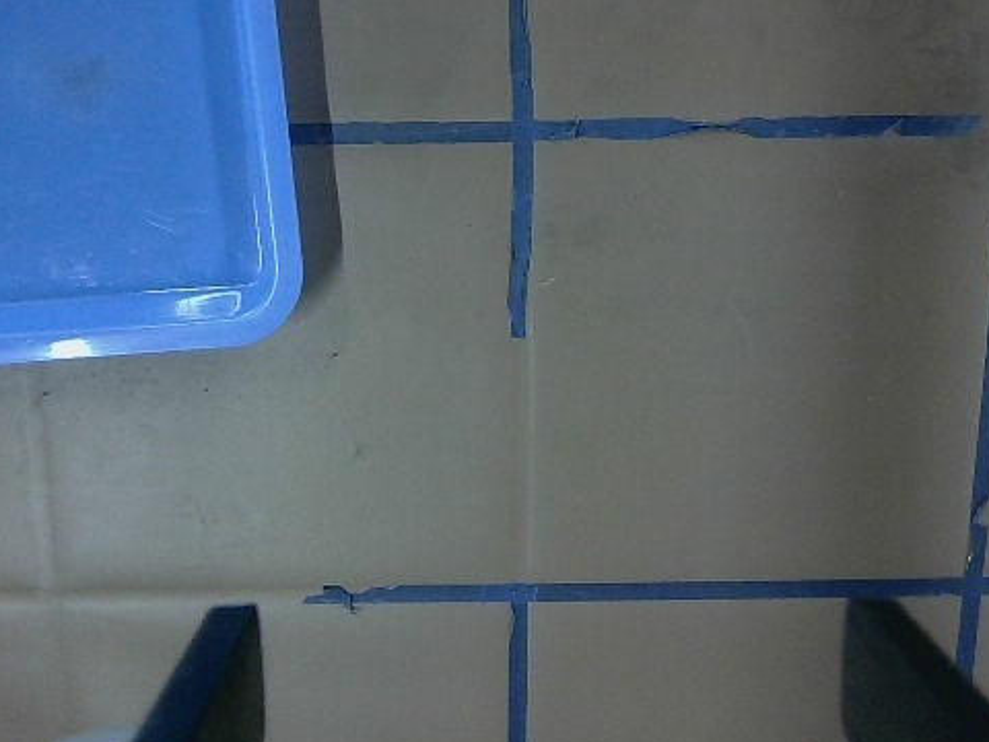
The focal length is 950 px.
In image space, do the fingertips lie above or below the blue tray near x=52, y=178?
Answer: below
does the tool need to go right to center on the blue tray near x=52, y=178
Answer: no
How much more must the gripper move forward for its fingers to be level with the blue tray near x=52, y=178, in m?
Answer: 0.311 meters
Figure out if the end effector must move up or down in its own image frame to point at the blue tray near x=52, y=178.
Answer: up
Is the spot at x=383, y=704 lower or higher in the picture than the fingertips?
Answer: lower
